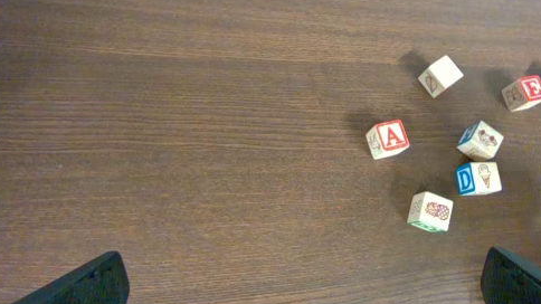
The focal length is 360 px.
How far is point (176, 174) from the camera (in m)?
0.353
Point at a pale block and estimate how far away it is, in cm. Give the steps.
Location: (432, 207)
Opposite edges: (411, 207), (450, 217)
Apparent span = sqrt((450 - 411)^2 + (217 - 207)^2) = 40 px
True span ≈ 3.8 cm
Distance = focal length * true span / apparent span = 360 * 3.8 / 40 = 34.2 cm
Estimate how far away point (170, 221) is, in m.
0.339
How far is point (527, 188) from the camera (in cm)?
41.3
